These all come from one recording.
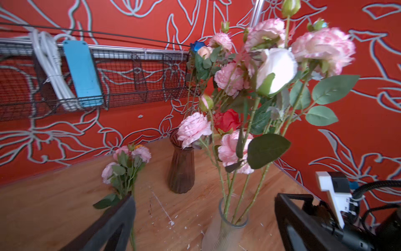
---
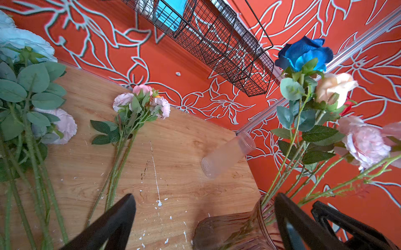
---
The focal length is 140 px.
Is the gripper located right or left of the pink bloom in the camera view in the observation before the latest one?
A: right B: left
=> B
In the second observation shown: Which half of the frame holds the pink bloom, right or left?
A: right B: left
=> B
